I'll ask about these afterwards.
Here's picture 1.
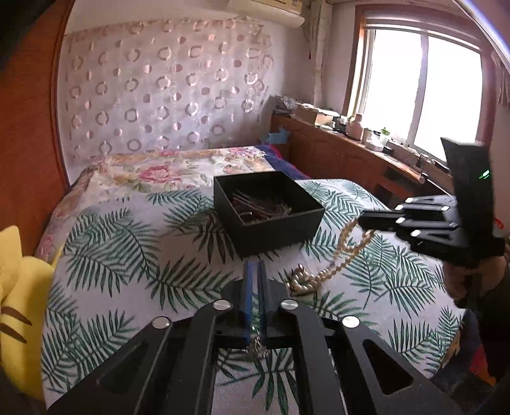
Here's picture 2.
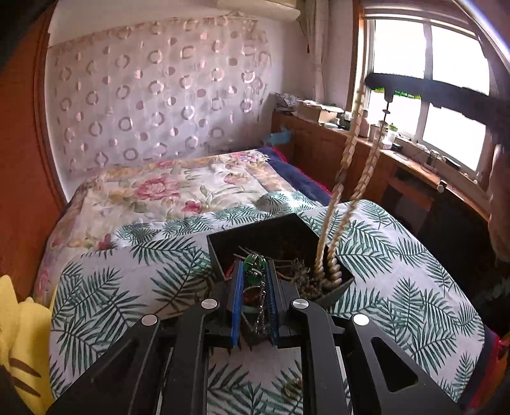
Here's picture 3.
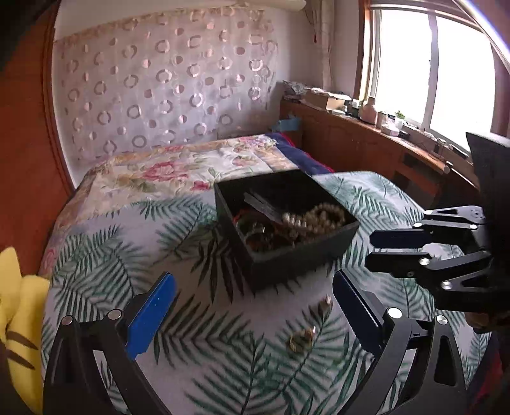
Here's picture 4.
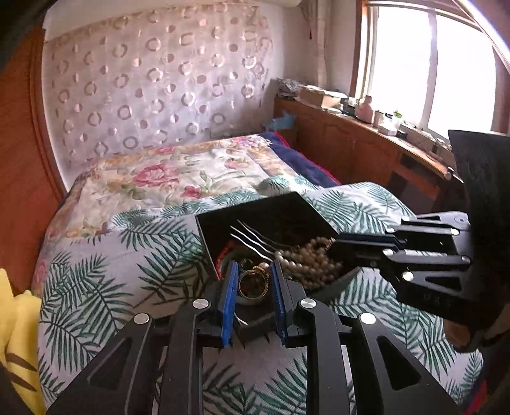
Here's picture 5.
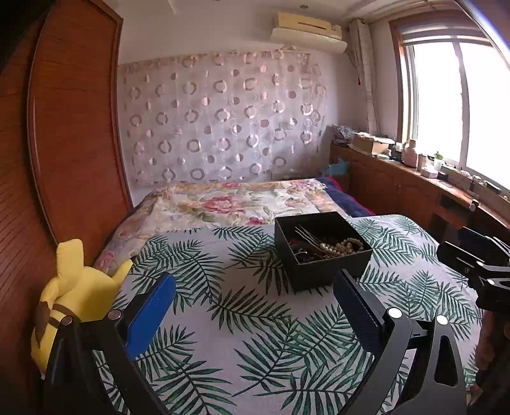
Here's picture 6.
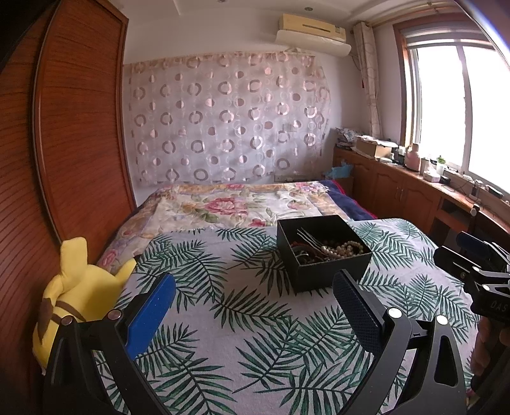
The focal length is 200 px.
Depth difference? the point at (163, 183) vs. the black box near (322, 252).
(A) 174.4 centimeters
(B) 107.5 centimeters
A
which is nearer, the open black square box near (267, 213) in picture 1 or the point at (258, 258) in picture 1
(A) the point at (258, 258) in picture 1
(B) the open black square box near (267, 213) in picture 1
A
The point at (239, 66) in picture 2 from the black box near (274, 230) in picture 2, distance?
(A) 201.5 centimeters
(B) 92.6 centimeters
A
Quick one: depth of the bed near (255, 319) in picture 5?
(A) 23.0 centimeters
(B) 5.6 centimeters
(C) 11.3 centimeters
A
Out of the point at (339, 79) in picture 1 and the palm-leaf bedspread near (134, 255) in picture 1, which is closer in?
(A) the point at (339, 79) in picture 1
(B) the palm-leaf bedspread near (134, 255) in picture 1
B
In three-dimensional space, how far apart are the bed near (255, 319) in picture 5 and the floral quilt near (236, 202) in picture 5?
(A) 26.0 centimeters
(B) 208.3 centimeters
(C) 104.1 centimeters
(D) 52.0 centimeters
C
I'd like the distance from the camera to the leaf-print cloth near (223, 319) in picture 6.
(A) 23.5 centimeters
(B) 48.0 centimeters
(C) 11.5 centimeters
A
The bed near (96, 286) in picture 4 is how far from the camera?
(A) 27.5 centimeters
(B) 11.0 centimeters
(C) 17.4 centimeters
C
